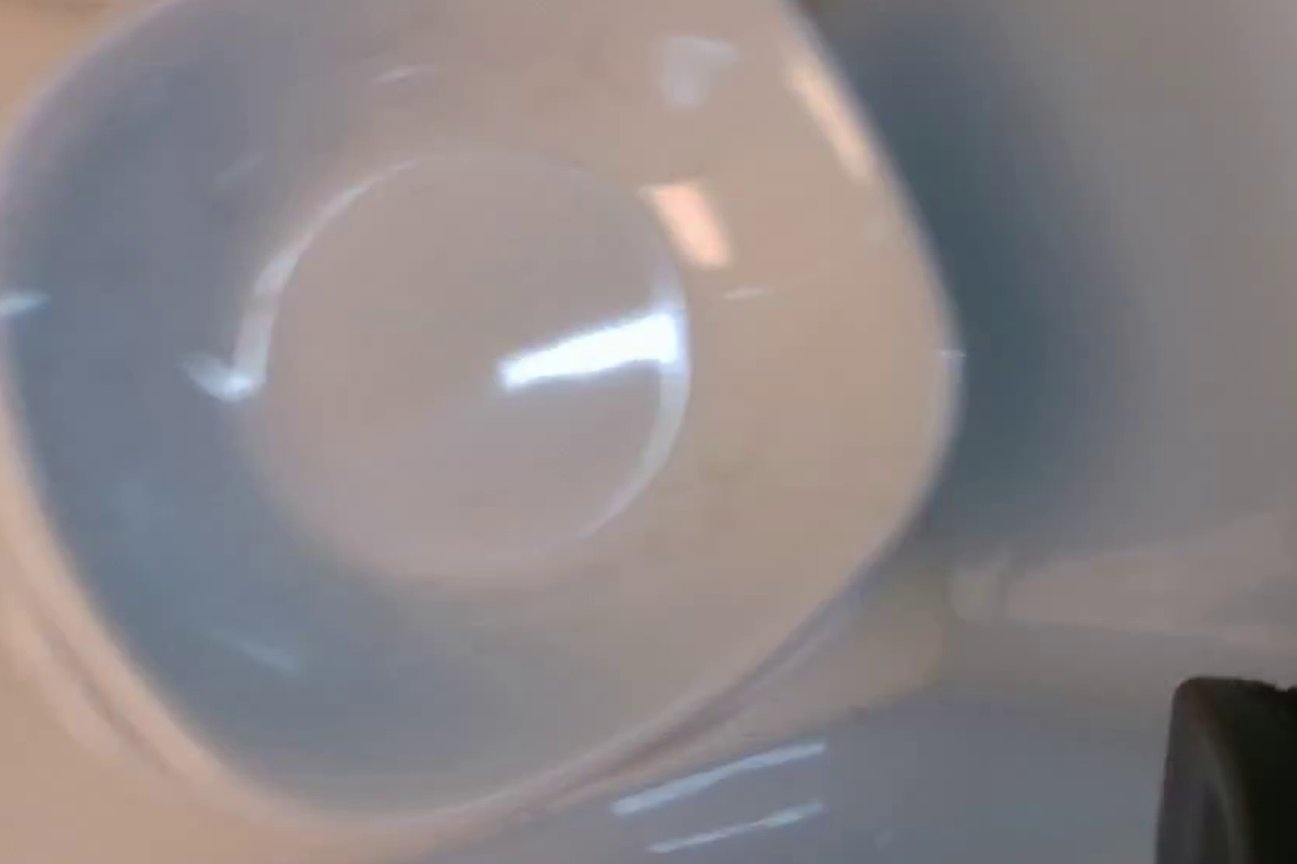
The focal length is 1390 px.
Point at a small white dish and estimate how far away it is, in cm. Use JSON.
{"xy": [466, 354], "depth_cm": 20.1}
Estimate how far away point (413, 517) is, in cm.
19.0
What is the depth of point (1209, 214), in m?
0.25
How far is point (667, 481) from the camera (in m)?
0.20
